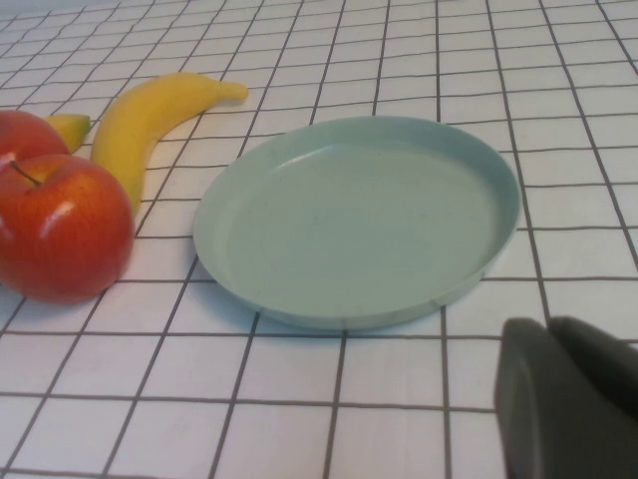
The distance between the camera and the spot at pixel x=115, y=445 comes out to 27.4 cm.
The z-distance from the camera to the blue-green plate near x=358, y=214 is 37.4 cm.
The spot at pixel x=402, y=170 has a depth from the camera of 40.3 cm.
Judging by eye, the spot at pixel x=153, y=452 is 26.8 cm from the camera.
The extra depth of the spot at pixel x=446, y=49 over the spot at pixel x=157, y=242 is 15.8 cm.
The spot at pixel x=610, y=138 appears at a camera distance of 40.4 cm.
